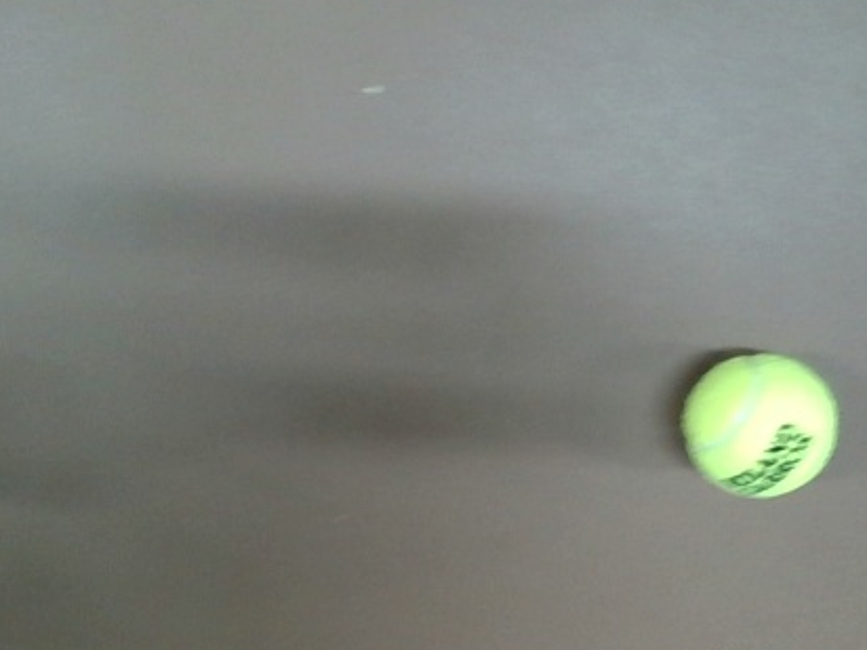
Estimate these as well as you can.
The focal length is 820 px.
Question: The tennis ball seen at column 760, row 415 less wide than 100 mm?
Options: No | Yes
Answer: Yes

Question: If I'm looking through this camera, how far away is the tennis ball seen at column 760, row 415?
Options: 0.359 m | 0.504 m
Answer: 0.359 m

